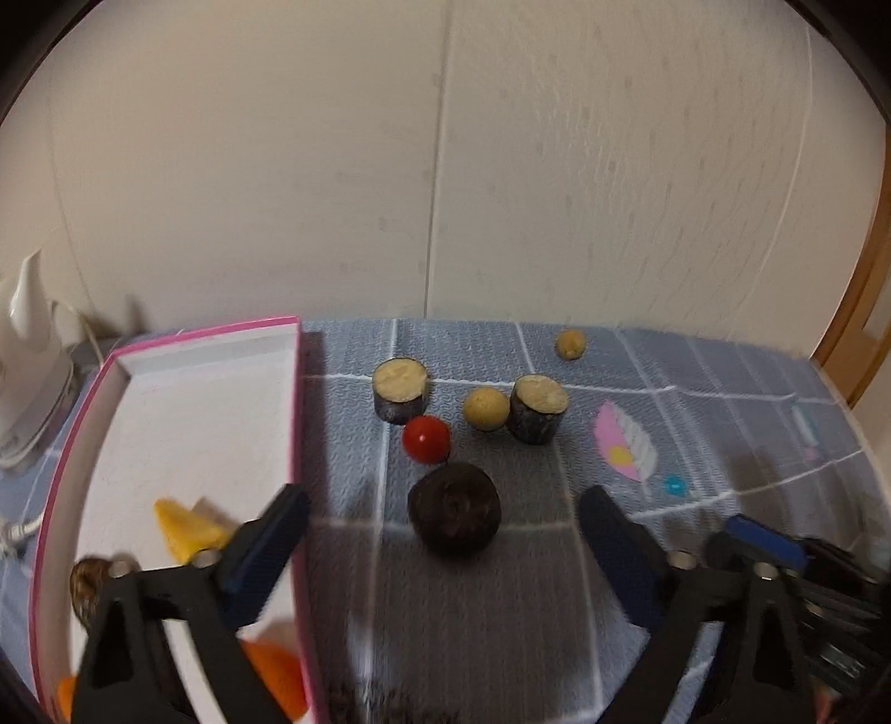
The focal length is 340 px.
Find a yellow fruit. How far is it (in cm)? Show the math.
Pixel: (487, 408)
Endpoints: (465, 398), (506, 418)
Span in pixels = sqrt((506 - 465)^2 + (418 - 398)^2) = 46 px
Real span: about 2.7 cm
Depth = focal length * real span / span in pixels = 340 * 2.7 / 46 = 20.0 cm
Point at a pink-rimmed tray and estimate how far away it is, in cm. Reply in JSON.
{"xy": [193, 418], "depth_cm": 18.9}
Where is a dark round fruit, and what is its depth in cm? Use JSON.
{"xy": [453, 504], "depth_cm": 14.7}
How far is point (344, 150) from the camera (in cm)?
19.1
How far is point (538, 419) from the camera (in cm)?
19.0
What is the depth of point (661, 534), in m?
0.159
